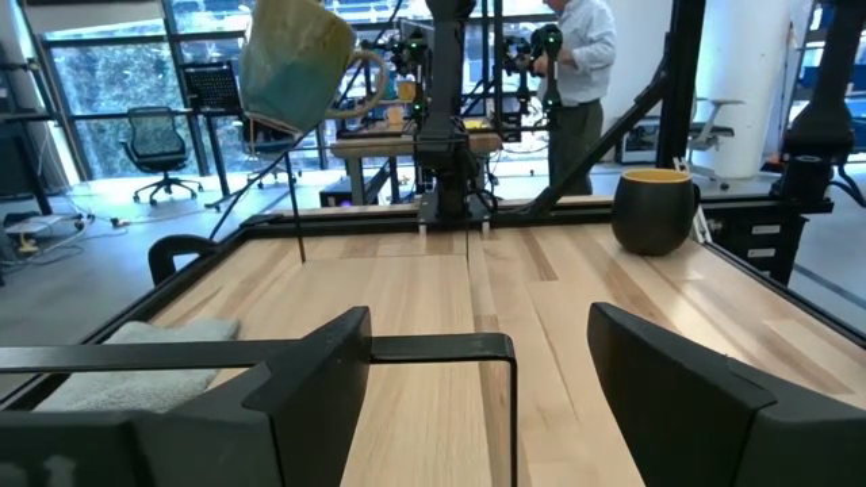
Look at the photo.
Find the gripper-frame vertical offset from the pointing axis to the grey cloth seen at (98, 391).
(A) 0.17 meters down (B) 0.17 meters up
(A) 0.17 meters down

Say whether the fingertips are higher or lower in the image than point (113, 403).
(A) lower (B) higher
(B) higher

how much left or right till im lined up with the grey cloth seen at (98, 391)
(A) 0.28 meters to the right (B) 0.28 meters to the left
(B) 0.28 meters to the left

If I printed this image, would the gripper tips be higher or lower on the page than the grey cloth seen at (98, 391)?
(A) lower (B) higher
(B) higher

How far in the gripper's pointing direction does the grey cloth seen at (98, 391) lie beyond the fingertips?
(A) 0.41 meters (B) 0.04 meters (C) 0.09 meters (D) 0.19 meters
(D) 0.19 meters

